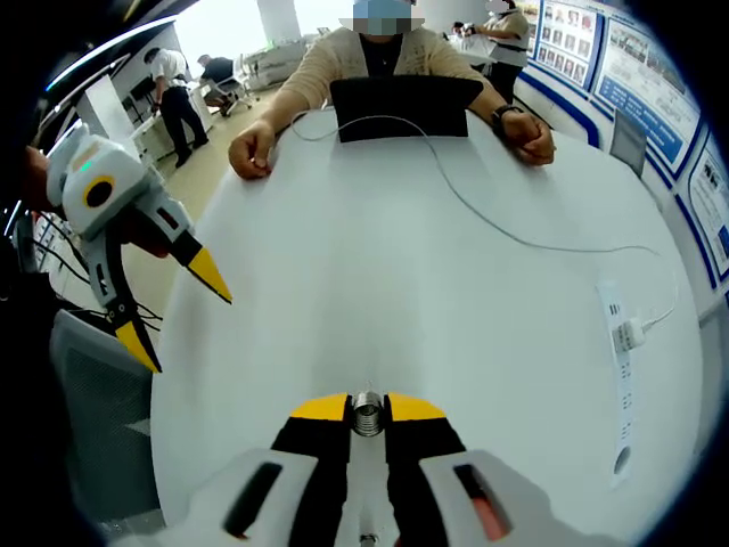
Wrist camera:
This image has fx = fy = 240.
Q: distance between pixel <324, 303> and pixel <473, 143>, in mm? Digits only.
=> 363
So how much further back is pixel <473, 143> than pixel <524, 304>, then, in mm? Digits only.
=> 130
Could you estimate how far pixel <338, 302> is from the camera, in mm? Digits only.
=> 223
